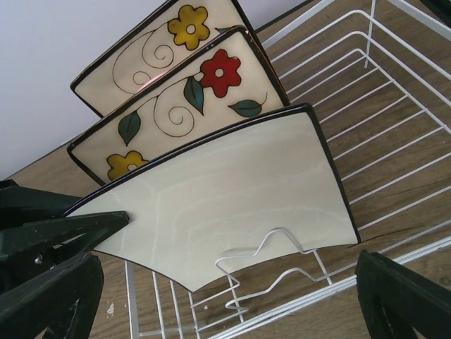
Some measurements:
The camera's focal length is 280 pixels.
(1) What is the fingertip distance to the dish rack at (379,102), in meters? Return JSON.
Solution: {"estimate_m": 0.373}
